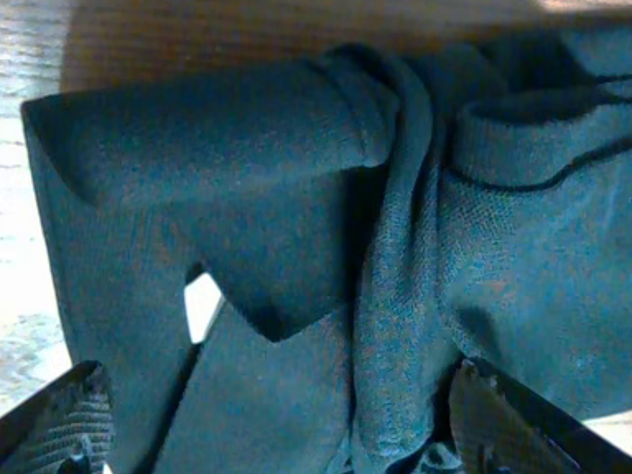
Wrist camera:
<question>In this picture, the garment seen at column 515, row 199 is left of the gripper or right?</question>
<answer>The answer is right.</answer>
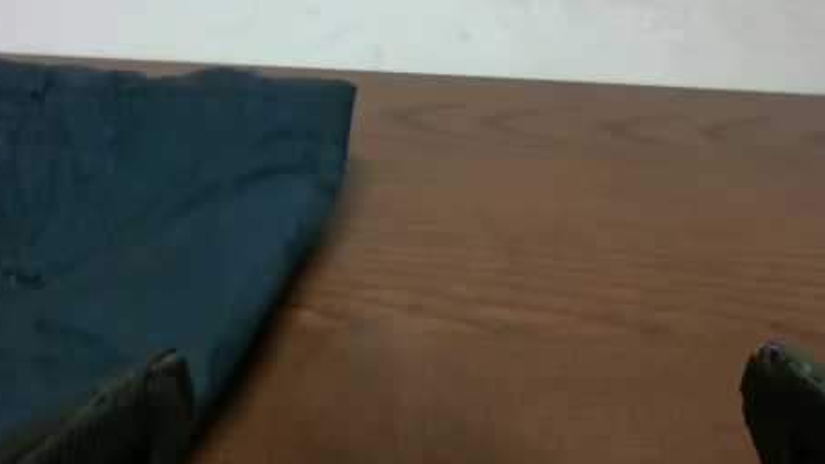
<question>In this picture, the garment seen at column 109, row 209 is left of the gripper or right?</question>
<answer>The answer is left.</answer>
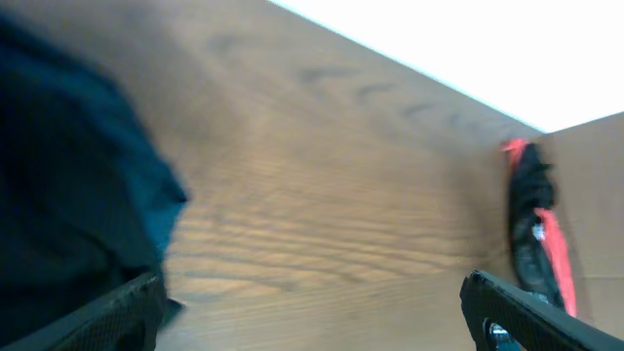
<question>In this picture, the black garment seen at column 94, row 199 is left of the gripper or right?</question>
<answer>The answer is left.</answer>
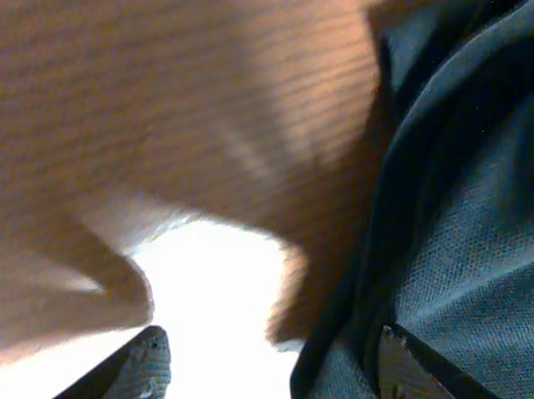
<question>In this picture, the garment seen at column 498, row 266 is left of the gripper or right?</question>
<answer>The answer is right.</answer>
